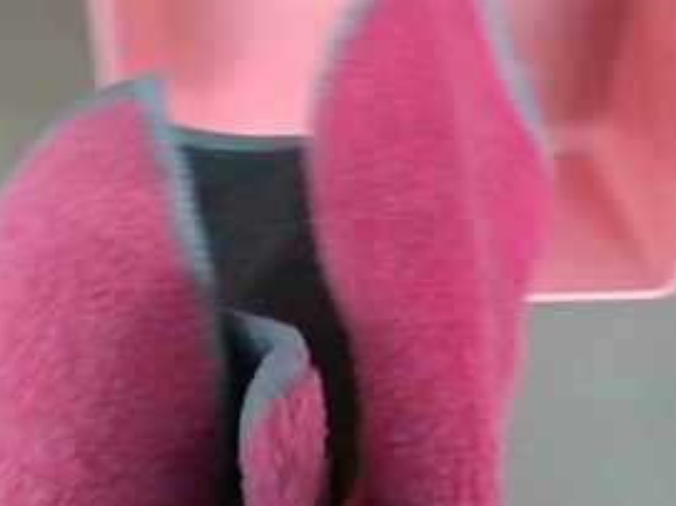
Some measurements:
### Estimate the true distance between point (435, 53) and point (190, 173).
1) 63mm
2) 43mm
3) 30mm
1) 63mm

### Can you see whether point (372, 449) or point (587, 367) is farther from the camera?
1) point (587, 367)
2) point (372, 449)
1) point (587, 367)

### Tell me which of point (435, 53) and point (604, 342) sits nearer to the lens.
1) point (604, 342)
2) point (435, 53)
2) point (435, 53)

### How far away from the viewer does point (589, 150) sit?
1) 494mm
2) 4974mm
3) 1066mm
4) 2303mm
1) 494mm

